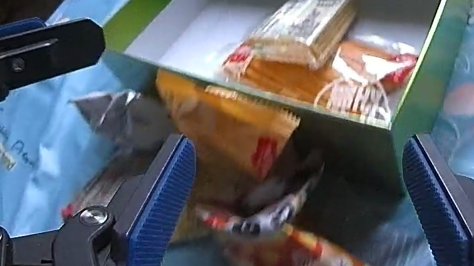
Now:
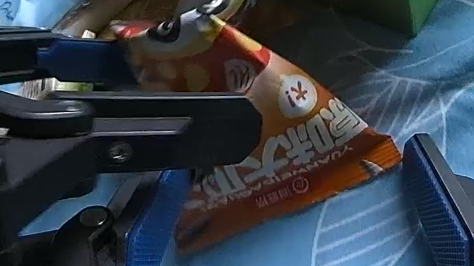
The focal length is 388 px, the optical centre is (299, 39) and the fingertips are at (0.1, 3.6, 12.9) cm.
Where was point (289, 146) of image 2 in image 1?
out of view
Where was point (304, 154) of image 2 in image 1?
out of view
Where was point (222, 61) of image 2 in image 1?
[290, 251]
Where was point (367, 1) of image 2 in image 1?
[369, 176]
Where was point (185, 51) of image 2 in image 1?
[263, 243]
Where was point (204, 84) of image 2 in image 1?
[275, 261]
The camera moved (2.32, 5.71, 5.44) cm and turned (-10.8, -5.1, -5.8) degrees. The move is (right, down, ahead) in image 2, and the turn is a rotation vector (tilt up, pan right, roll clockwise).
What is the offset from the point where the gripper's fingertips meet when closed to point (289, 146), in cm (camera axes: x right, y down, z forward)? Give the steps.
Same point in image 1: out of view, so can't triangulate
Depth ≈ 11.5 cm
Right of the camera = (x − centre x) × depth / focal length = (289 − 299) × 11.5 / 388 = -0.3 cm
Down from the camera = (y − centre y) × depth / focal length = (146 − 39) × 11.5 / 388 = 3.2 cm
Offset = (right, down, depth) − fingertips = (-0.3, 3.2, 11.5) − (0.1, 3.6, 12.9) = (-0.4, -0.4, -1.4) cm
Would the fingertips close on that exact spot? yes
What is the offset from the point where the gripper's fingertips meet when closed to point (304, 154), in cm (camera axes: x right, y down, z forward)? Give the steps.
Same point in image 1: out of view, so can't triangulate
Depth ≈ 11.6 cm
Right of the camera ≈ 0.1 cm
Down from the camera ≈ 3.6 cm
Offset = (right, down, depth) − fingertips = (0.1, 3.6, 11.6) − (0.1, 3.6, 12.9) = (0.0, 0.0, -1.3) cm
Would the fingertips close on that exact spot? yes
